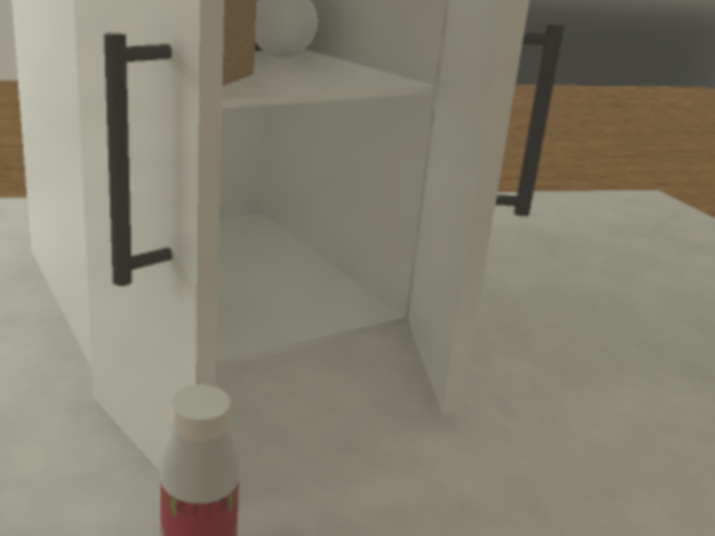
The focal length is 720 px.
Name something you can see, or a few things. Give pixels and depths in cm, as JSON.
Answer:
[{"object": "ball", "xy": [285, 22], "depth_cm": 66.8}]

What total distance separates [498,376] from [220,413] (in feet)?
1.101

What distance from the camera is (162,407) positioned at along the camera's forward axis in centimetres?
45.2

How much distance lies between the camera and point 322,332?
0.661 m

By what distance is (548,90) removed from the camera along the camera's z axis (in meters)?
0.504

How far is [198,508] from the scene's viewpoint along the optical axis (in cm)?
36.8

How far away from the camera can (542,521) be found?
0.490 meters

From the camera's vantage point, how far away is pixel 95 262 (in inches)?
18.93

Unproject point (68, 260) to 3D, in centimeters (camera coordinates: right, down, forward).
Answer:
(-25.0, -0.6, 59.8)

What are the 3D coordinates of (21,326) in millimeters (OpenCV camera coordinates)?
(-305, 54, 624)

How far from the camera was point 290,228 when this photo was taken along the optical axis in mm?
862

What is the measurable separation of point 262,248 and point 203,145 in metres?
0.466

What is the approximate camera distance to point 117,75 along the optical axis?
33.4cm
